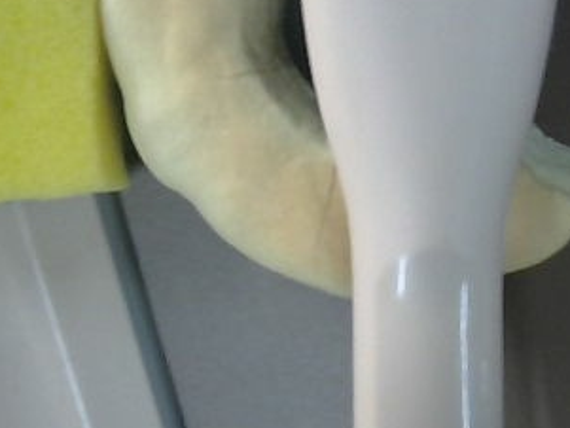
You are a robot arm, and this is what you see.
Q1. please estimate depth for the point at (516, 108)
Give it in metres. Format: JSON
A1. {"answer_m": 0.131}

Q2. Pick the nearer of the point at (63, 302) and the point at (421, 218). Format: JSON
A2. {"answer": "point at (421, 218)"}

Q3. Which is nearer to the camera, would you say: the point at (4, 169) or the point at (423, 406)? Format: JSON
A3. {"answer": "point at (423, 406)"}

Q4. What distance is the point at (86, 356) from the camera at (metres)? Format: JSON
A4. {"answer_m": 0.201}

Q5. Quick one: depth of the point at (411, 97) (metres)? Format: JSON
A5. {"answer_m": 0.127}

Q6. How far apart, point to point, are the point at (423, 406) and the point at (86, 356) (metres)? Format: JSON
A6. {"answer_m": 0.098}

